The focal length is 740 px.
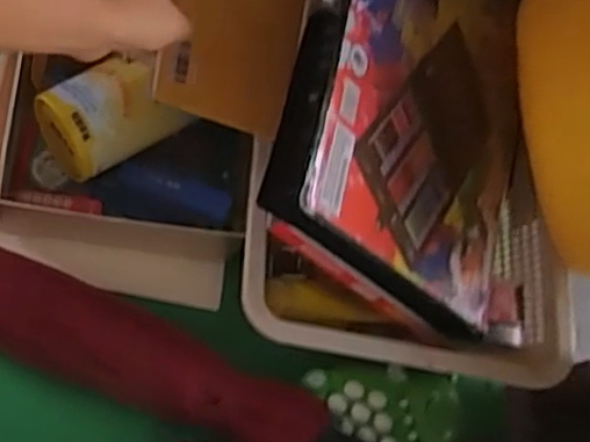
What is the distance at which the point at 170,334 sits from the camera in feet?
2.10

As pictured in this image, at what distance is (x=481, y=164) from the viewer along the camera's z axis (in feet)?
2.23

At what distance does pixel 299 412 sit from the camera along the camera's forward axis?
0.64 m

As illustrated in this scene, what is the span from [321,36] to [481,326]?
27.7cm

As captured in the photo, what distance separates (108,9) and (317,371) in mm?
373

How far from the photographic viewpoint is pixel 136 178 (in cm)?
66.3

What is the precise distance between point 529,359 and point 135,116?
374 millimetres

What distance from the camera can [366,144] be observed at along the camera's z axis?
0.55 metres

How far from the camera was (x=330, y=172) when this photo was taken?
0.51m

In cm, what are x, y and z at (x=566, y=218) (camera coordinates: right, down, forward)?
(20.7, -0.5, 68.7)

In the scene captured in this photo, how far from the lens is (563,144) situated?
2.254 ft

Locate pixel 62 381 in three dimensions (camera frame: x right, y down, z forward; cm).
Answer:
(-20.2, 14.0, 62.3)

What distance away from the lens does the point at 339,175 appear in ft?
1.69

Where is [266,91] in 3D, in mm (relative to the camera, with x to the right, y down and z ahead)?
(-29, -114, 657)

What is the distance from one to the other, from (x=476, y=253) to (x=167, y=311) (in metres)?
0.27

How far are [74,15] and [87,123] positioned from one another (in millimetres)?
174

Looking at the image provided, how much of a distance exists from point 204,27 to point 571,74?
0.978 feet

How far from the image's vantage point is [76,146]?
620mm
